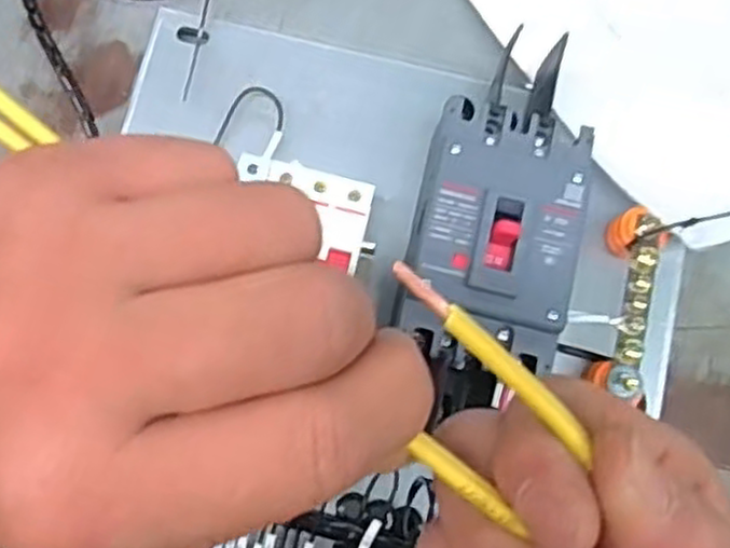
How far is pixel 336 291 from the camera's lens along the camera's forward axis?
0.15 m

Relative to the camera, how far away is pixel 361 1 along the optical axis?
0.49 meters

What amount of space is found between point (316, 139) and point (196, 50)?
0.09 m

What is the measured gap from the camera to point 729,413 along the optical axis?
46.3 cm

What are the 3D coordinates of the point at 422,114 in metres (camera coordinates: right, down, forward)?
(0.031, -0.093, 0.460)

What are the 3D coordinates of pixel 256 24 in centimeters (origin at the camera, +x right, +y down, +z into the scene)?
(-6.9, -15.5, 48.1)

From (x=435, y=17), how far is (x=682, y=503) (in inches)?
14.91

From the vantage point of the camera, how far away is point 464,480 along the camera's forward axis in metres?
0.18

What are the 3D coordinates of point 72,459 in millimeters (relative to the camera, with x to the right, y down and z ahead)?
(-50, 31, 132)

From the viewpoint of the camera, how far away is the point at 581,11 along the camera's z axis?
1.636ft

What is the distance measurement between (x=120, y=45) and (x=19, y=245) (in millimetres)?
368

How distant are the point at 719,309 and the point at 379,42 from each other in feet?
0.83

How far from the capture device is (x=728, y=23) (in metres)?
0.51

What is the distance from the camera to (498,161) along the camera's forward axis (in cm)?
39.4

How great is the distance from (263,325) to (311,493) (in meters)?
0.03

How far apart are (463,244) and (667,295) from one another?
144 millimetres

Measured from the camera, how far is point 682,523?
170 mm

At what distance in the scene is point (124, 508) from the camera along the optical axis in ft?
0.44
